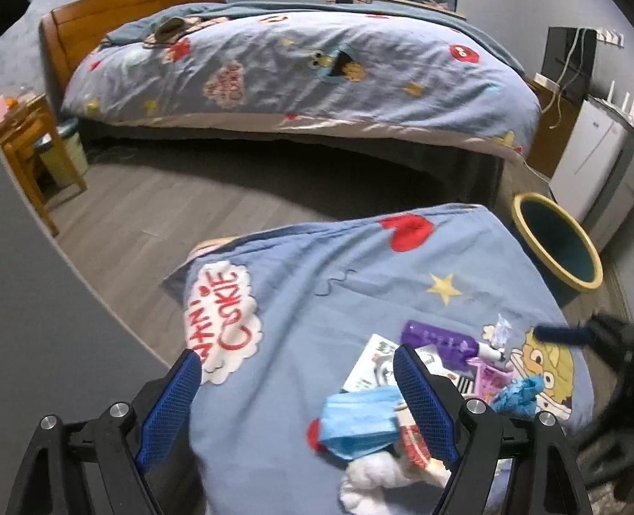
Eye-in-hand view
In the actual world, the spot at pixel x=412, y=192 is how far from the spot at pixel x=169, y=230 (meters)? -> That's roughly 0.761 m.
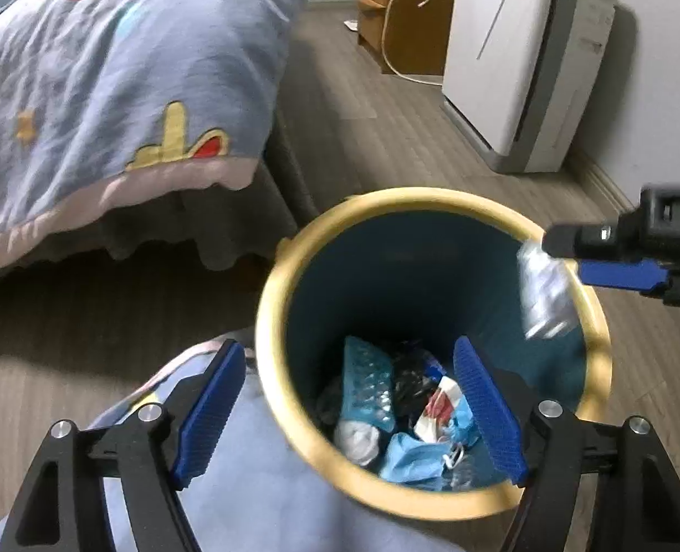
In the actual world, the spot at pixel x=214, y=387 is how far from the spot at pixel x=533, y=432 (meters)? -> That's roughly 0.083 m.
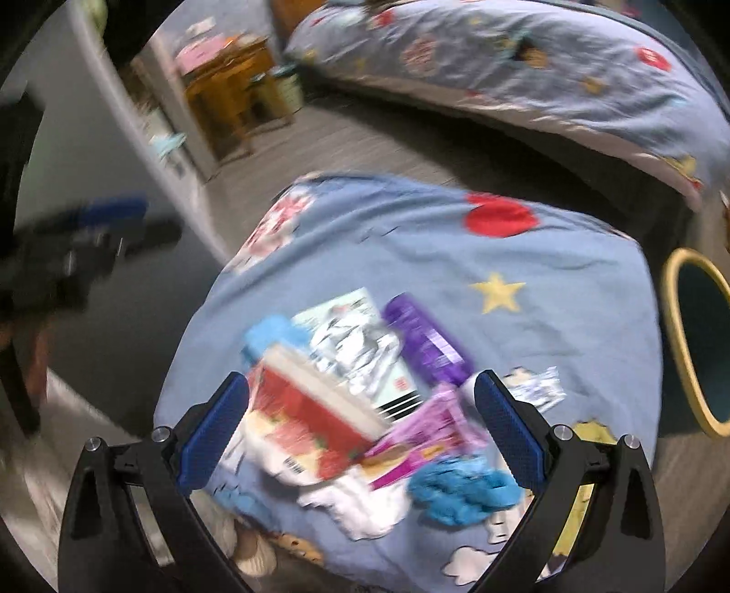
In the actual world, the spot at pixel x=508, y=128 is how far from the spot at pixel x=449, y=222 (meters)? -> That's roughly 0.472 m.
